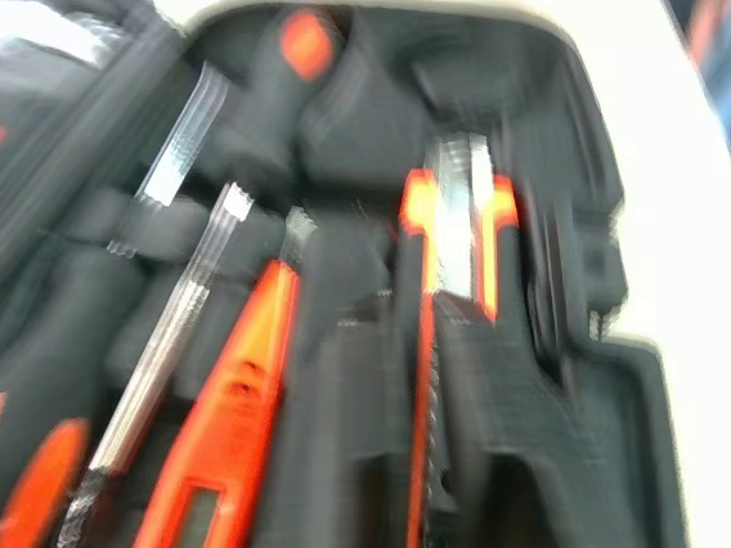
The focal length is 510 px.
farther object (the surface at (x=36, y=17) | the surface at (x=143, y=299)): surface at (x=36, y=17)
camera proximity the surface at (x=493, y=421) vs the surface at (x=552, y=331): surface at (x=493, y=421)
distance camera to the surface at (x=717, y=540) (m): 0.10
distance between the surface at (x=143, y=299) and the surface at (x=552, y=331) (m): 0.09
